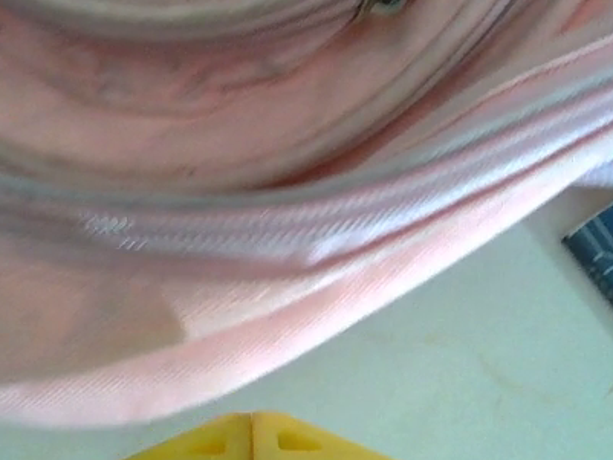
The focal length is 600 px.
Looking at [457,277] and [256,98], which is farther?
[457,277]

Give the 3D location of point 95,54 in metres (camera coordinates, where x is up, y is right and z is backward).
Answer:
(0.046, -0.055, -0.150)

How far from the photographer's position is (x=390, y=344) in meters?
0.195

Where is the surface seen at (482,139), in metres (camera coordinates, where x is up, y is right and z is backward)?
(0.017, 0.032, -0.116)

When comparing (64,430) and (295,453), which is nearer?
(295,453)

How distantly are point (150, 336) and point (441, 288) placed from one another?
10.9 centimetres

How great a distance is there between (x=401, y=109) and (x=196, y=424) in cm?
10.6

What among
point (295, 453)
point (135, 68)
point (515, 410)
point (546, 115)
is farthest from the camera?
point (515, 410)

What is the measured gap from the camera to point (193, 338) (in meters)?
0.133

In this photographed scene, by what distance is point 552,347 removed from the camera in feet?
0.684

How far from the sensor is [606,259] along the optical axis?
0.217 meters

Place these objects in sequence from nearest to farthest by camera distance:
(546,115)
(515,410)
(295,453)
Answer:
(295,453), (546,115), (515,410)

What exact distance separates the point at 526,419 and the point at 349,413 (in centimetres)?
5.8

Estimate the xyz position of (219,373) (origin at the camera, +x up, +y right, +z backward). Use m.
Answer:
(-0.034, -0.020, -0.139)

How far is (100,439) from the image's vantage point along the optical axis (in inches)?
6.50

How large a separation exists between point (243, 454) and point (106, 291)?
67 millimetres

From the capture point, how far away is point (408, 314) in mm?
200

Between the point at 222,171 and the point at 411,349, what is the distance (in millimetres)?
91

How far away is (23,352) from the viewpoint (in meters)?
0.130

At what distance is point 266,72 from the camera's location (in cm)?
15.6

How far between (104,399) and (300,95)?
8.8cm

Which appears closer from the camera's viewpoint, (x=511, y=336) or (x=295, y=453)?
(x=295, y=453)

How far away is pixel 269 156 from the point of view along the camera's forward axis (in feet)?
0.483
